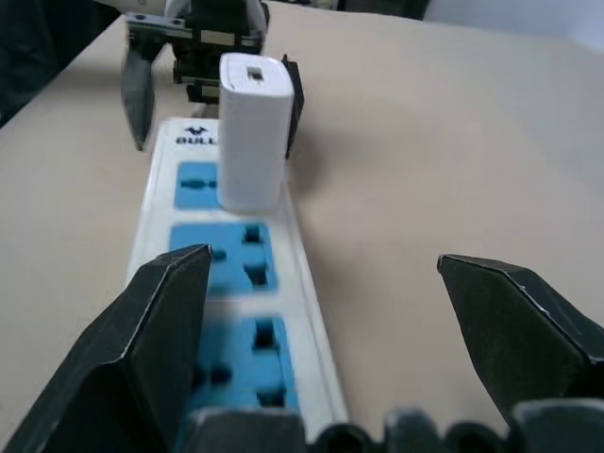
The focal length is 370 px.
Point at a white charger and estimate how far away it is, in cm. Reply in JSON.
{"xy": [257, 89], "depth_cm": 12.7}
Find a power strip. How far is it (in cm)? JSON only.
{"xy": [265, 353], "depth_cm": 10.9}
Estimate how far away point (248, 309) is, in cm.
11.8
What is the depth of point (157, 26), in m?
0.208
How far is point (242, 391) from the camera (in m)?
0.098
